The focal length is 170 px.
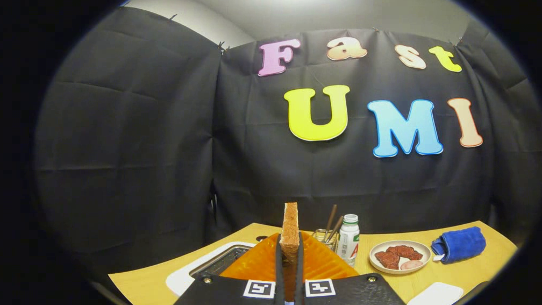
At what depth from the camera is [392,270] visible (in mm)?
255

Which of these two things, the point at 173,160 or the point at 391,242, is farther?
the point at 173,160

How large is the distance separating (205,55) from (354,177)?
3.763 ft

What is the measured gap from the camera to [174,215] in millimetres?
707

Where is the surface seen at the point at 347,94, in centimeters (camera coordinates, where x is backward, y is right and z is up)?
(-72.2, 35.1, 32.2)

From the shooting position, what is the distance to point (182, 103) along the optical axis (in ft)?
2.557

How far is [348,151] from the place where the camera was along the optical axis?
693mm

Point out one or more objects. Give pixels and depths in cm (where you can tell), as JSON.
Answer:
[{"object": "small white bottle", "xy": [349, 239], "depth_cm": 34.6}, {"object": "wooden table", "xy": [480, 272]}, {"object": "rolled blue cloth", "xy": [459, 244]}, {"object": "orange ridged tray", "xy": [257, 264]}, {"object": "white toaster", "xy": [212, 267], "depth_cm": 22.4}]

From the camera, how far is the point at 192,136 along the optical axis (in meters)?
0.838

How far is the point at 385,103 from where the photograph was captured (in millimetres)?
634

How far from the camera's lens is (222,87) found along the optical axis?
949mm

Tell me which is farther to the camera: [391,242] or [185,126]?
[185,126]

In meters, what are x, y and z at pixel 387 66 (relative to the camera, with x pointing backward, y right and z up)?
(-0.625, 0.574, 0.521)

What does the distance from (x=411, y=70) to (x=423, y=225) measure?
0.896m

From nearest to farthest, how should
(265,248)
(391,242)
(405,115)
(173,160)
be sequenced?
(265,248)
(391,242)
(405,115)
(173,160)

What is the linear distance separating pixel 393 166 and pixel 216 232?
3.462 feet

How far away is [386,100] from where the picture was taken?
63.1cm

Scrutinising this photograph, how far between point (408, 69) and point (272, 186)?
3.282 ft
